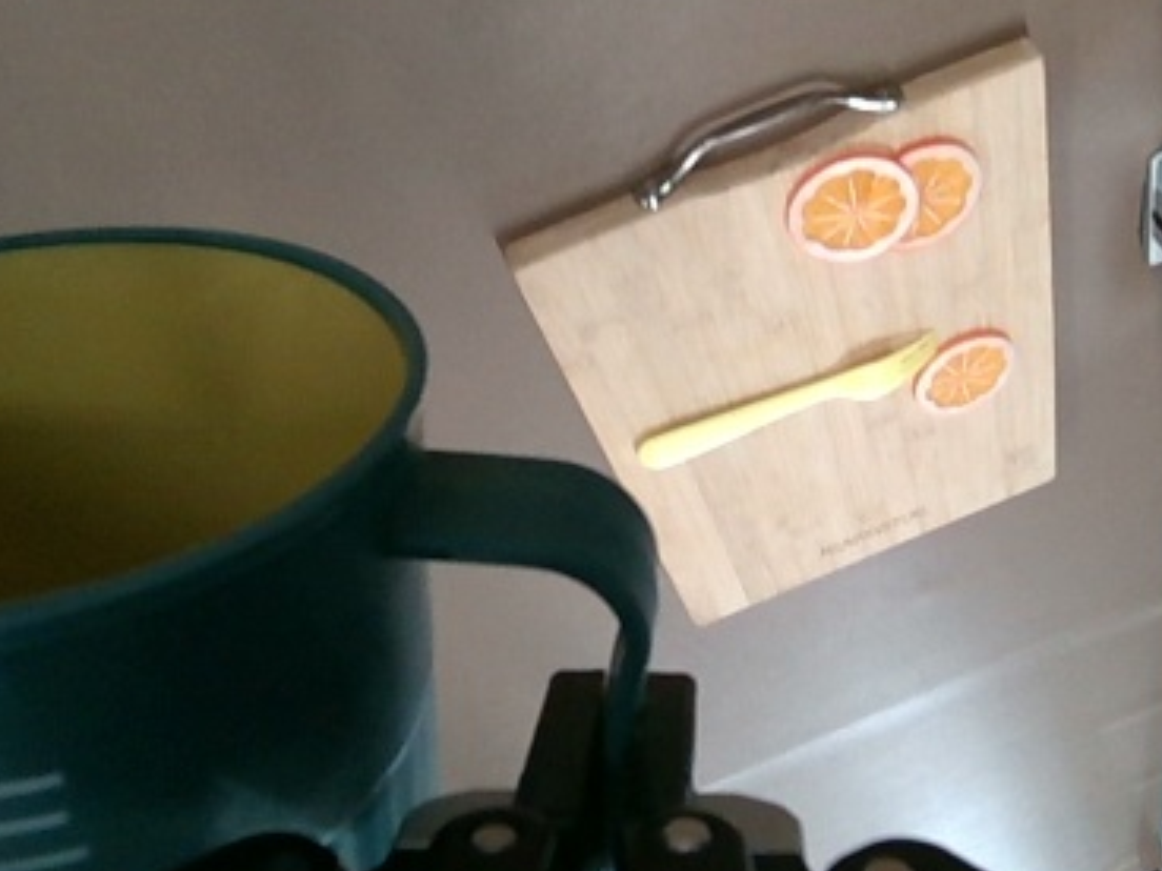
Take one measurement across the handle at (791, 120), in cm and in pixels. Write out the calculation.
Actual span ~ 10.6 cm
Edges: (647, 180), (884, 82)
Span in the image = sqrt((884 - 647)**2 + (180 - 82)**2) = 256 px
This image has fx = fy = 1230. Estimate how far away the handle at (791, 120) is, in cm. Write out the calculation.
Distance = focal length * actual span / span in the image = 1230 * 10.6 / 256 = 50.9 cm
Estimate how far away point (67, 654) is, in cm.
9.9
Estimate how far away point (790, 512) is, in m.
0.687
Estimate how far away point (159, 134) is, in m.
0.428
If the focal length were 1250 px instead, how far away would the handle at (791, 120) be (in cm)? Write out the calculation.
Distance = focal length * actual span / span in the image = 1250 * 10.6 / 256 = 51.8 cm
